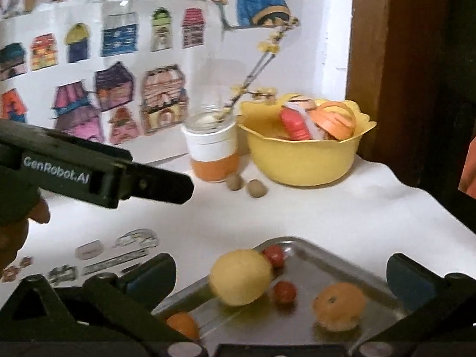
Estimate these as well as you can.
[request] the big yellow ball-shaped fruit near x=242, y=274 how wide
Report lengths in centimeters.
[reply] 6.1 centimeters
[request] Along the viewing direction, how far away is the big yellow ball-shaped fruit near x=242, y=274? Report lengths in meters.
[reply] 0.296 meters
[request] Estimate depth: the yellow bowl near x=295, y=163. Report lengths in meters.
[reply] 0.459 meters
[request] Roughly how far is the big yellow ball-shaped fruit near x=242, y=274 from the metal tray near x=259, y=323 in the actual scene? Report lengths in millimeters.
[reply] 53 millimeters
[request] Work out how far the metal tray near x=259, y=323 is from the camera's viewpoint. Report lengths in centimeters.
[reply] 29.4 centimeters
